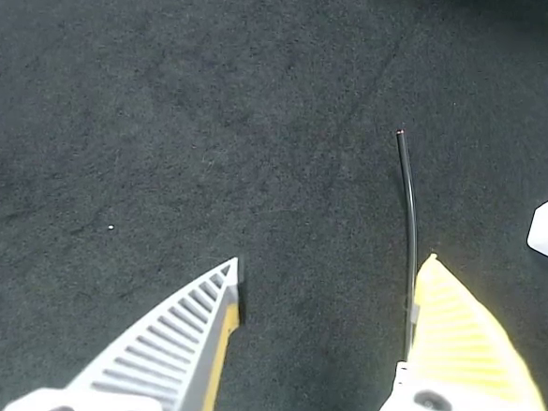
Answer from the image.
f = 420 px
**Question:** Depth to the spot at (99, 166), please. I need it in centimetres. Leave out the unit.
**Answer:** 22.3

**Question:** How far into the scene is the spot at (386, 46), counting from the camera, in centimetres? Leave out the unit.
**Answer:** 29.4

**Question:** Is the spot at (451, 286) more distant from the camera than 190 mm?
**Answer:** no

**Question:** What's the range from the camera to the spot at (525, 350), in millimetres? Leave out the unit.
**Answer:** 228

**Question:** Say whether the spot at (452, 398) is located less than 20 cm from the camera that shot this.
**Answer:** yes

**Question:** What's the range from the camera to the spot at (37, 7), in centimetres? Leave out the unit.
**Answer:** 25.4

